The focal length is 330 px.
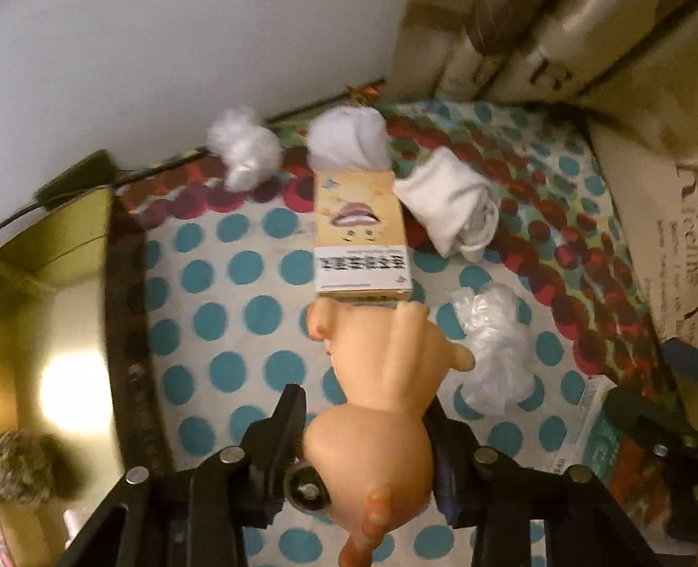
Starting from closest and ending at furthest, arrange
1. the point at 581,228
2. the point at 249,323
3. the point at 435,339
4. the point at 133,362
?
the point at 435,339 → the point at 133,362 → the point at 249,323 → the point at 581,228

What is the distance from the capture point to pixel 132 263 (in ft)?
0.588

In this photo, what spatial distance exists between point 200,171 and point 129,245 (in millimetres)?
88

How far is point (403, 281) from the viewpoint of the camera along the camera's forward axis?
0.549 feet

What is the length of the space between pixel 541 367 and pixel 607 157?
26.5 cm

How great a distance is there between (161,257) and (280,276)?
0.297 ft

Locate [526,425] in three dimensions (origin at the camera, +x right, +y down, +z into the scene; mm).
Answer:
(108, 86, 164)

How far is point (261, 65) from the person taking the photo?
214 mm

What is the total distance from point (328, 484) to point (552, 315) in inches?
7.61

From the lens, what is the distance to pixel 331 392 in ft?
0.563

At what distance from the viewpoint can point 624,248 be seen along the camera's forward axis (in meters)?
0.225

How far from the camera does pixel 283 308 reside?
191 millimetres

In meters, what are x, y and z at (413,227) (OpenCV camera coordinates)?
(0.044, -0.038, 0.217)

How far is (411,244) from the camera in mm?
212

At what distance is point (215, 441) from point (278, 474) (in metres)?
0.111

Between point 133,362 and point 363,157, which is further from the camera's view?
point 363,157

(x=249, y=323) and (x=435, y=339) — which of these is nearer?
(x=435, y=339)

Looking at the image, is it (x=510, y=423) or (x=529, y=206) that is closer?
(x=510, y=423)

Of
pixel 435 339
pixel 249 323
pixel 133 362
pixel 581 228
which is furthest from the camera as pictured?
pixel 581 228

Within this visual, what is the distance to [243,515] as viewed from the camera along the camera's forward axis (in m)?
0.058

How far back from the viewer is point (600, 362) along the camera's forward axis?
0.589 ft

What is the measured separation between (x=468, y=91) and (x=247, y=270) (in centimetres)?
25.7

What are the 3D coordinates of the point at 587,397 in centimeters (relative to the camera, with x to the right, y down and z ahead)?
(15.6, 7.2, 16.1)
